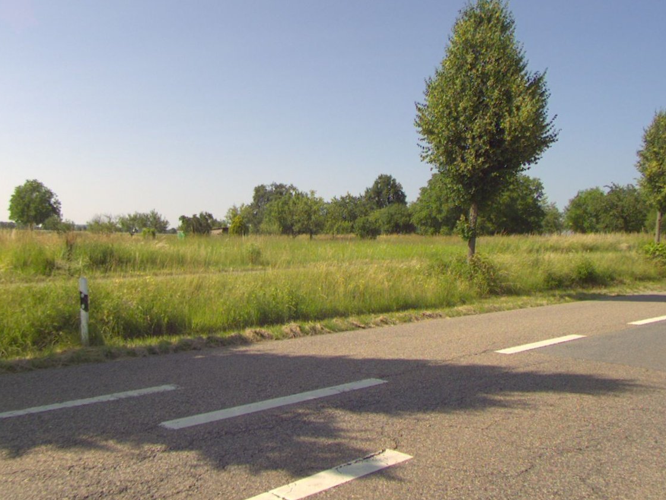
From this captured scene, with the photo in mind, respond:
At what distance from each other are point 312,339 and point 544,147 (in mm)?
13727

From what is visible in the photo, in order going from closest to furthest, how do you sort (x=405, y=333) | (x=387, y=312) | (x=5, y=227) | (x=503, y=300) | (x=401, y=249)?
(x=405, y=333)
(x=387, y=312)
(x=5, y=227)
(x=503, y=300)
(x=401, y=249)

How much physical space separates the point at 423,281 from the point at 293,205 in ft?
159

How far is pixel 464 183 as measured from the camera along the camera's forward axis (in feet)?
68.6

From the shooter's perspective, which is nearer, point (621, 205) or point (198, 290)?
point (198, 290)

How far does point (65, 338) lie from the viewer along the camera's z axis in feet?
26.7

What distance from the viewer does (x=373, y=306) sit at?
51.4 ft

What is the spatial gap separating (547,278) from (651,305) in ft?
20.2

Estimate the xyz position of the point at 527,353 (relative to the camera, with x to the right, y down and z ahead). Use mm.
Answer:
(2847, 1475, 9348)

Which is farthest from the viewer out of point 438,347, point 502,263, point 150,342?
point 502,263

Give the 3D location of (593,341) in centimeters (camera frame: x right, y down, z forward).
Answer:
(433, 148, 1078)

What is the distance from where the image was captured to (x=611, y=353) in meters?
9.46

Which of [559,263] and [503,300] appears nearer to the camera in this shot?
[503,300]

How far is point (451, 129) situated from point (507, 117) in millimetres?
1705

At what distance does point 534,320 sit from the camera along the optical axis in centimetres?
1385

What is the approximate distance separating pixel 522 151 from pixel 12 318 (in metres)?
16.4

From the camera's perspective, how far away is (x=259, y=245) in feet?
69.3

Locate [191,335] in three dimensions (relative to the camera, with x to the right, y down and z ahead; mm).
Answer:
(-2692, 1553, 10929)

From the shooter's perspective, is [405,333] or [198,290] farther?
[198,290]

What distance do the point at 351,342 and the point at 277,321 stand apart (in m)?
3.39

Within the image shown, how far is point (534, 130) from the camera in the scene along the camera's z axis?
63.8 feet

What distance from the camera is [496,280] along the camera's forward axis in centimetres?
2100

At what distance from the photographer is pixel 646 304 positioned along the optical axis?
18.4 meters
